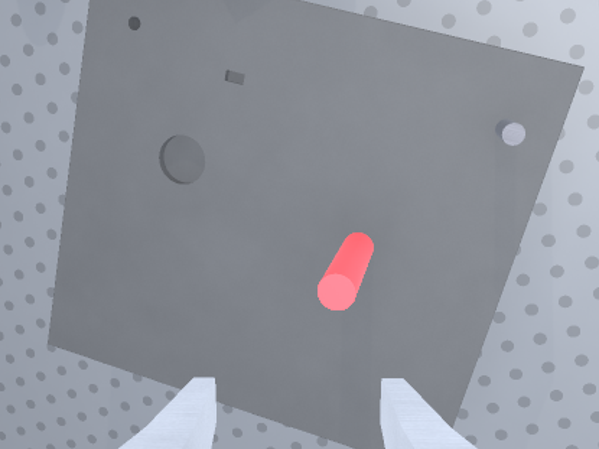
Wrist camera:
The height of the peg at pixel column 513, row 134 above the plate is 3 cm.
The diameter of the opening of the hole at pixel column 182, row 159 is 2 cm.
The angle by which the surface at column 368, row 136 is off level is 0°.
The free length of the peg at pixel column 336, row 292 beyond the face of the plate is 6 cm.
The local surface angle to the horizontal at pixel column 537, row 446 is 0°.
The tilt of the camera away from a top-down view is 18°.
